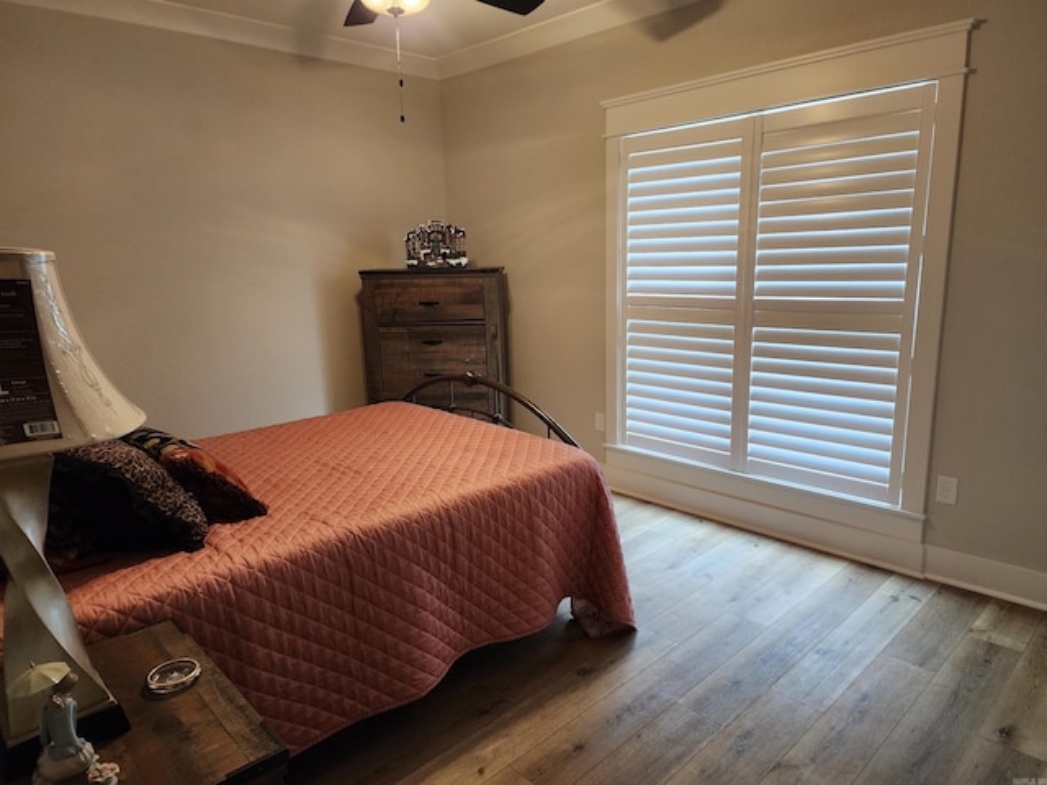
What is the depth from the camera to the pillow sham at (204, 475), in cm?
180.0
